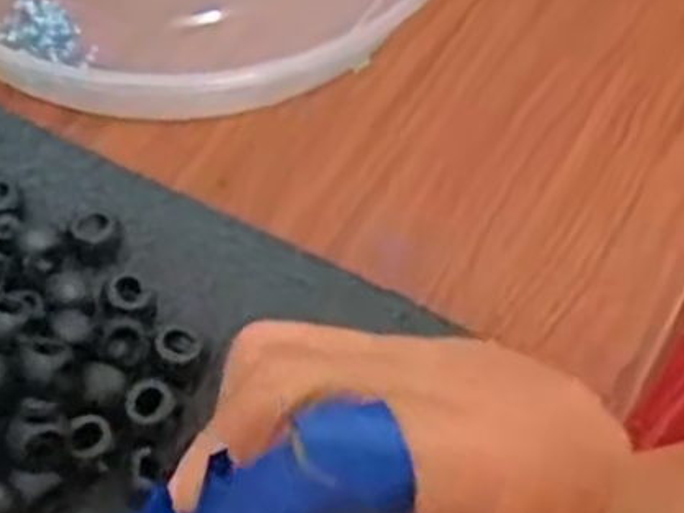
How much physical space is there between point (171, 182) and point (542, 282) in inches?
5.06

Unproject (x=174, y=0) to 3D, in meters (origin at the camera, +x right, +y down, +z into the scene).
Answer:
(-0.066, -0.101, 0.462)

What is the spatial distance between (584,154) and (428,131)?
5.5 cm

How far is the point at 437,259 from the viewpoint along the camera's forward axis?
39.8 cm

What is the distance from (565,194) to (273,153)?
101 millimetres

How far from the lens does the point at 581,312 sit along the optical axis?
389 mm

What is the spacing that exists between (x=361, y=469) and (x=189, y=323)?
0.162m

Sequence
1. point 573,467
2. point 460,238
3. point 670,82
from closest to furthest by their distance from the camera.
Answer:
point 573,467, point 460,238, point 670,82

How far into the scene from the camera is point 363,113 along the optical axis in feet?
1.428

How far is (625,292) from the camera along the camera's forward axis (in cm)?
39.6

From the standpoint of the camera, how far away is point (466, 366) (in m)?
0.247

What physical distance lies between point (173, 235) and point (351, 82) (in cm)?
10.3

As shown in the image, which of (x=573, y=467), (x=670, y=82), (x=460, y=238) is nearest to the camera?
(x=573, y=467)

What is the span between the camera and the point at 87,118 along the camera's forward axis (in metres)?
0.416

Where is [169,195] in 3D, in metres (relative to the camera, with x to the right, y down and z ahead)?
(-0.058, -0.020, 0.394)

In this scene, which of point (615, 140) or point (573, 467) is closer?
point (573, 467)

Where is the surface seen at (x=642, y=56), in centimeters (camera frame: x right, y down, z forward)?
(11.1, -7.5, 45.6)

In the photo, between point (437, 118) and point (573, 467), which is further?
point (437, 118)

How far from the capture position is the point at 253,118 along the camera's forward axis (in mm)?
426

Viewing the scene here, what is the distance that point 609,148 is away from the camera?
43.5 centimetres

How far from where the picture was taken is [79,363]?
338mm
